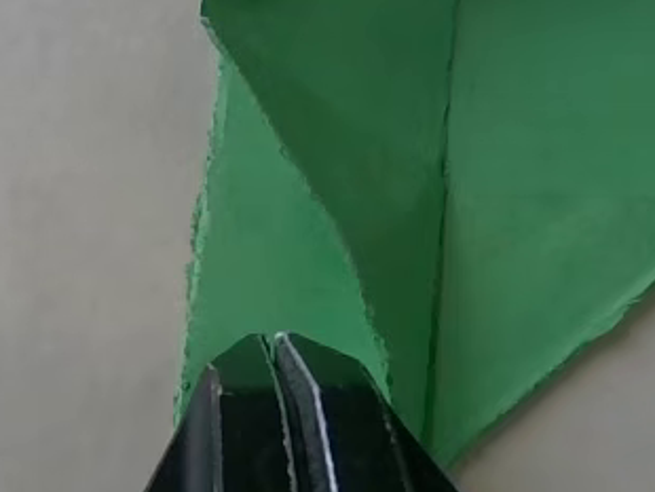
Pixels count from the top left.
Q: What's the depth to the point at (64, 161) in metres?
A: 0.112 meters
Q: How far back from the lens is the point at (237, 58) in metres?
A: 0.118 meters
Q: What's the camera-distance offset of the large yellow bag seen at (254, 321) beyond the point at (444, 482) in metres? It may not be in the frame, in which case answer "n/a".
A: n/a
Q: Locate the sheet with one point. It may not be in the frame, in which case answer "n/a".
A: (546, 123)
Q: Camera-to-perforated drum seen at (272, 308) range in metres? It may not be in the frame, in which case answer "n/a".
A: n/a
